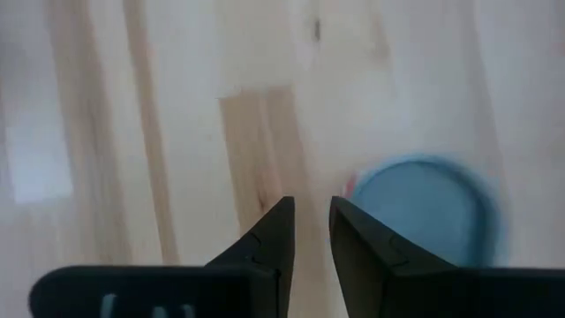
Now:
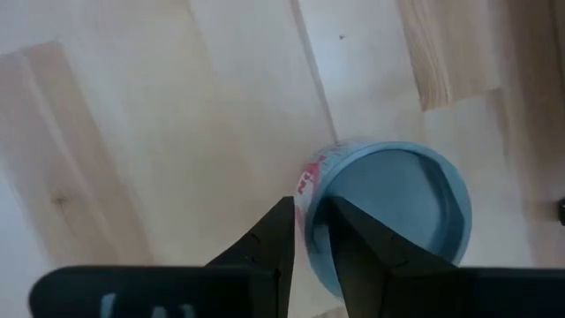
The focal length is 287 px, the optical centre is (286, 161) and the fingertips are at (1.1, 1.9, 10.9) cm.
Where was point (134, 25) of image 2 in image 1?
[346, 75]
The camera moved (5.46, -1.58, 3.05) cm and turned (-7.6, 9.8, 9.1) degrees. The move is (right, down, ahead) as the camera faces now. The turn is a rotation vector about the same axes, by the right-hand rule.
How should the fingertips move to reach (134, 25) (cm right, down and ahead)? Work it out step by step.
Same point in image 1: (346, 75)
Lens distortion: small
Without the rotation = (346, 75) rotated by (7.6, -9.8, -9.1) degrees = (280, 29)
Parallax in x = 280 - 134 = 146 px
Pixels from centre = 280 - 286 = -6 px
Depth = (focal length * move right - pixels from centre * move ahead) / parallax = (287 * 5.46 - (-6) * 3.05) / 146 = (1567.02 - (-18.3)) / 146 = 1585.32 / 146 = 10.9 cm
Right of the camera = (x - centre x) * depth / focal length = (134 - 286) * 10.9 / 287 = -5.8 cm
Down from the camera = (y - centre y) * depth / focal length = (25 - 161) * 10.9 / 287 = -5.2 cm
From the fingertips = (right, down, depth) - fingertips = (-5.8, -5.2, 10.9) - (1.1, 1.9, 10.9) = (-6.9, -7.1, 0.0) cm
Would closing now pinch that exact spot? no
